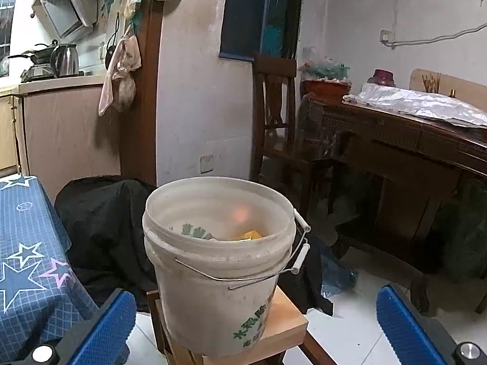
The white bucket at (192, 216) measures 21.6 centimetres across.
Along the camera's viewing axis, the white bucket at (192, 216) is 57.7 centimetres out.
